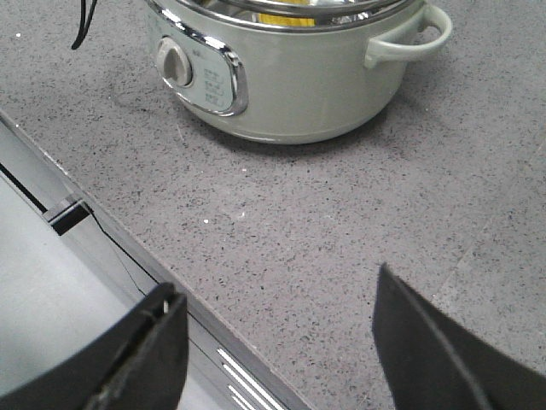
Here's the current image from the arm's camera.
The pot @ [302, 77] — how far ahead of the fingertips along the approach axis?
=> 0.229 m
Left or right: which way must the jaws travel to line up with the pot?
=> right
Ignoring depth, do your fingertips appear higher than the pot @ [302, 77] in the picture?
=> no
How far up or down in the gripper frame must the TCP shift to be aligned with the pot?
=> 0.043 m up
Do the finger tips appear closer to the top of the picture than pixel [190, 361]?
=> yes
